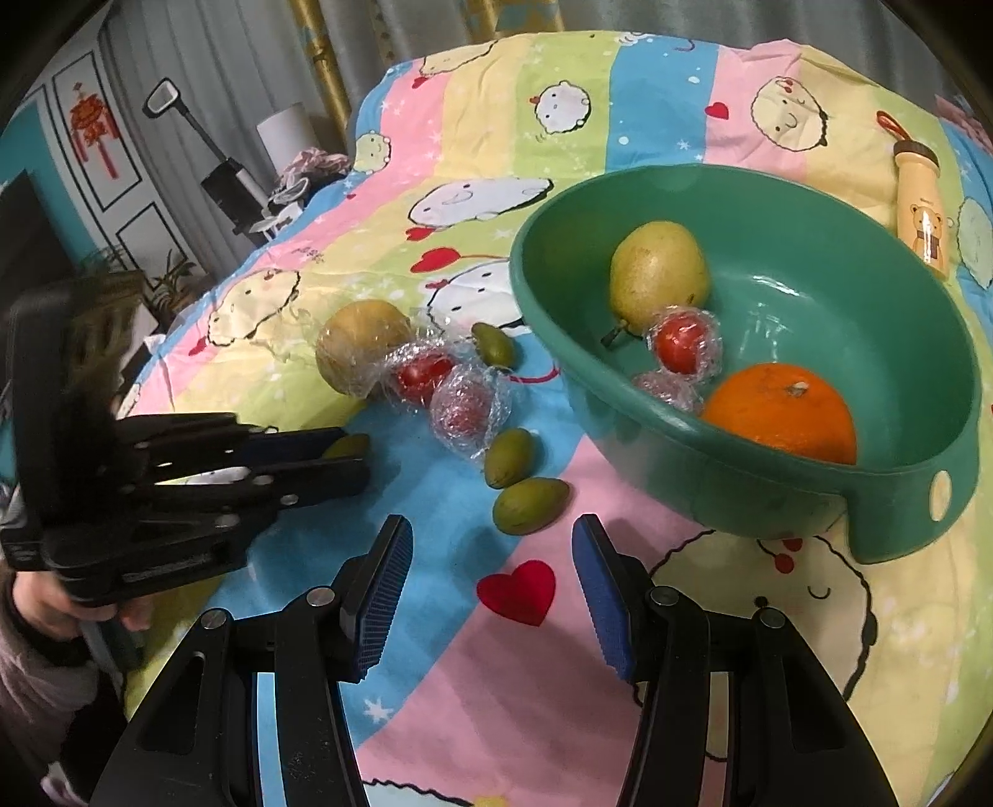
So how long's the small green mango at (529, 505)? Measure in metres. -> 0.032 metres
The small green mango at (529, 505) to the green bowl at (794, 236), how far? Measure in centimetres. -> 21.5 centimetres
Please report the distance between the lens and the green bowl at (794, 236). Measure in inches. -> 6.0 inches
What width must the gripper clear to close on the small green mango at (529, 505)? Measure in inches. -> 0.8 inches
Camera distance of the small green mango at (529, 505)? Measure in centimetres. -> 13.7 centimetres
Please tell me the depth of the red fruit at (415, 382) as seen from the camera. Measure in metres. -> 0.175 metres
